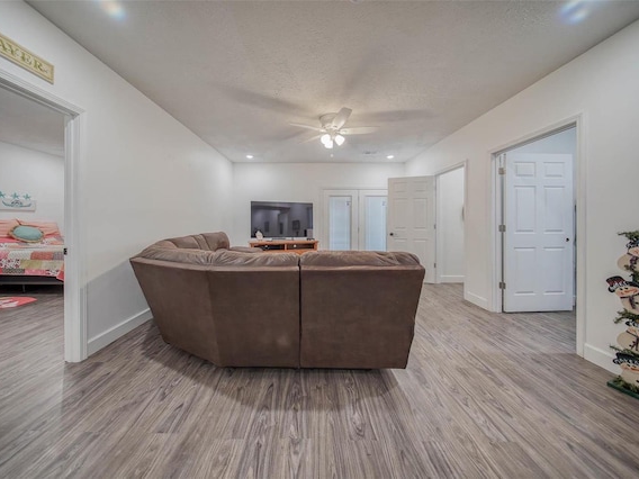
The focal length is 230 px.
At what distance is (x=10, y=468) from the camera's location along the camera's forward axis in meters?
0.99

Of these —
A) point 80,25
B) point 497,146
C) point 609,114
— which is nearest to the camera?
point 80,25

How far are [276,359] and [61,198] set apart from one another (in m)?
6.29

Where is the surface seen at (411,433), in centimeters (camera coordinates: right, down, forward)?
(49, 106, 130)

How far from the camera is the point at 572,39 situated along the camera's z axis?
76.4 inches

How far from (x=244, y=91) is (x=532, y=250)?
12.9 ft

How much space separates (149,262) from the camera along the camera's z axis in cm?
174

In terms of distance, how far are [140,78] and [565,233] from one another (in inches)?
205

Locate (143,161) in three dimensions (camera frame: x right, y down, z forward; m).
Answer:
(-2.01, -0.88, 2.52)

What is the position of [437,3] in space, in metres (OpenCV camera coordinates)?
(0.75, -1.53, 1.56)

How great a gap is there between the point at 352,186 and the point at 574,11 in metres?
3.98

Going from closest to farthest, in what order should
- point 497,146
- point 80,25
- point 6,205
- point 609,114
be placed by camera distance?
point 80,25 → point 609,114 → point 497,146 → point 6,205

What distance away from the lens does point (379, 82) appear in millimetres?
2401

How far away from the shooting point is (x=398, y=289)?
5.20 ft

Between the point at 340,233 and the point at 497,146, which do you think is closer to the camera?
the point at 497,146

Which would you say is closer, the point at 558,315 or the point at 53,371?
the point at 53,371

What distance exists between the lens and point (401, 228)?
15.4 feet

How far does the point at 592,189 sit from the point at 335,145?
3.20 metres

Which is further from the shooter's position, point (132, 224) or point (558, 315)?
point (558, 315)

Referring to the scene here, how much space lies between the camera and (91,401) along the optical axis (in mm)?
1403

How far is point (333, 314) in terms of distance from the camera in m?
1.62

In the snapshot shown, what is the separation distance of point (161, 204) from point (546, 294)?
5.03 meters

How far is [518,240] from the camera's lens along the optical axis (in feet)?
10.1
